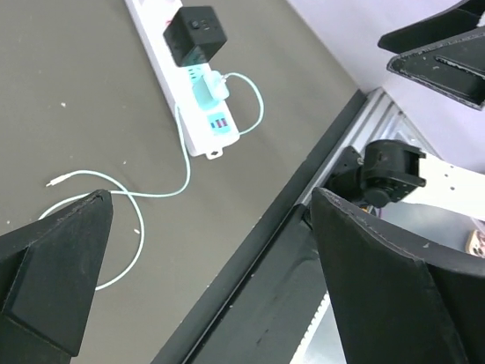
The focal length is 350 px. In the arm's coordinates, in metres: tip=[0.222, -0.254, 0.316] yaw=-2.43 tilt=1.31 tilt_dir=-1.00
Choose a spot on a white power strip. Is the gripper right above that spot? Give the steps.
White power strip: at (151, 4)
Where the gripper would land: (99, 261)
Offset right in the picture ≈ 0.023 m
Offset up in the picture ≈ 0.355 m
Picture right, in the arm's axes = (cos(yaw), sin(yaw)) = (cos(-2.43), sin(-2.43)) = (-0.757, -0.653)
Picture up, in the arm's axes = (-sin(yaw), cos(yaw)) = (0.653, -0.757)
Move = offset right * picture right + offset up * picture up = 0.023 * (-0.757, -0.653) + 0.355 * (0.653, -0.757) = (0.214, -0.284) m
Goal = tip + move = (0.222, -0.254) + (0.214, -0.284) = (0.436, -0.538) m
Length of the move = sqrt(0.214^2 + (-0.284)^2) = 0.356 m
Lined up (within 0.02 m)? 0.356 >= 0.02, so no
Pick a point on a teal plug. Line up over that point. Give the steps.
Teal plug: at (210, 91)
Where the gripper would land: (99, 261)
Offset right in the picture ≈ 0.114 m
Offset up in the picture ≈ 0.226 m
Picture right, in the arm's axes = (cos(yaw), sin(yaw)) = (cos(-2.43), sin(-2.43)) = (-0.757, -0.653)
Picture up, in the arm's axes = (-sin(yaw), cos(yaw)) = (0.653, -0.757)
Move = offset right * picture right + offset up * picture up = 0.114 * (-0.757, -0.653) + 0.226 * (0.653, -0.757) = (0.061, -0.246) m
Goal = tip + move = (0.222, -0.254) + (0.061, -0.246) = (0.283, -0.500) m
Length of the move = sqrt(0.061^2 + (-0.246)^2) = 0.253 m
Lined up already (within 0.02 m)? 0.253 >= 0.02, so no
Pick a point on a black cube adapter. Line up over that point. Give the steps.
Black cube adapter: at (196, 32)
Where the gripper would land: (99, 261)
Offset right in the picture ≈ 0.077 m
Offset up in the picture ≈ 0.289 m
Picture right, in the arm's axes = (cos(yaw), sin(yaw)) = (cos(-2.43), sin(-2.43)) = (-0.757, -0.653)
Picture up, in the arm's axes = (-sin(yaw), cos(yaw)) = (0.653, -0.757)
Move = offset right * picture right + offset up * picture up = 0.077 * (-0.757, -0.653) + 0.289 * (0.653, -0.757) = (0.130, -0.269) m
Goal = tip + move = (0.222, -0.254) + (0.130, -0.269) = (0.352, -0.523) m
Length of the move = sqrt(0.130^2 + (-0.269)^2) = 0.299 m
Lined up already (within 0.02 m)? 0.299 >= 0.02, so no
